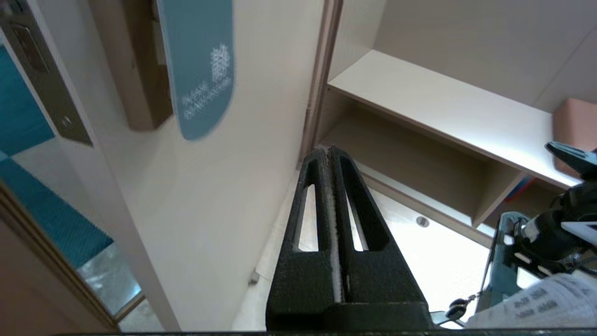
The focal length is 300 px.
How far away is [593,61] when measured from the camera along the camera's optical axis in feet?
3.25

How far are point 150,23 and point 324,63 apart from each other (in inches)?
37.42

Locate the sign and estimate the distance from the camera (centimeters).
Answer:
(200, 69), 23.3 centimeters

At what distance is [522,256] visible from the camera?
58.7 centimetres

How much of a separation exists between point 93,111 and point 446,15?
1.33m

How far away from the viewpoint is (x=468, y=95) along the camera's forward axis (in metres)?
1.20

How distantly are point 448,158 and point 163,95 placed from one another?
144.1 cm

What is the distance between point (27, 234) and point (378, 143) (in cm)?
135.2

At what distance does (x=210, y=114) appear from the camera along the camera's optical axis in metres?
0.27

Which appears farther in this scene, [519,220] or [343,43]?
[343,43]

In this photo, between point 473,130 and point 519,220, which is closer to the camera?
point 519,220

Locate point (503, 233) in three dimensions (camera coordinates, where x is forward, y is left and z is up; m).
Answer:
(0.613, -0.421, -0.124)

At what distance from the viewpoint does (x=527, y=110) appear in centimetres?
114.1

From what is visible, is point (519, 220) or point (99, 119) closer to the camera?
point (99, 119)

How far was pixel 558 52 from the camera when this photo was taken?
1029 mm

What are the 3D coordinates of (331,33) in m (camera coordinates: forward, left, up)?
(1.029, -0.119, 0.473)

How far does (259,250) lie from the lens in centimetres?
104.1

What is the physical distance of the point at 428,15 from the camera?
3.997ft
